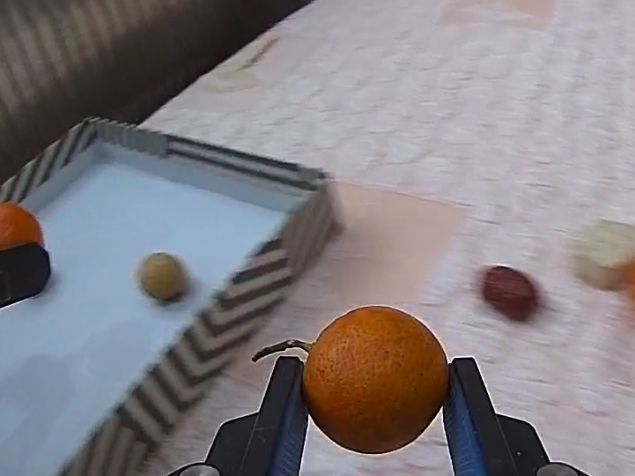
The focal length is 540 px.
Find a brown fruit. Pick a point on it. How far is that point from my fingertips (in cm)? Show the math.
Where the fingertips would meet: pixel (368, 386), depth ≈ 12.9 cm
Brown fruit: pixel (505, 289), depth ≈ 21.9 cm
Forward = object depth − fingertip depth = 21.9 − 12.9 = 9.0 cm
Right of the fingertips ≈ 5.7 cm
Down from the fingertips ≈ -1.5 cm
Total distance = √(forward² + right² + down²) = √(9.0² + 5.7² + (-1.5)²) = 10.8 cm
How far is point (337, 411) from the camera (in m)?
0.106
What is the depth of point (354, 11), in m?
0.528
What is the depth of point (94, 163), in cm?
36.9
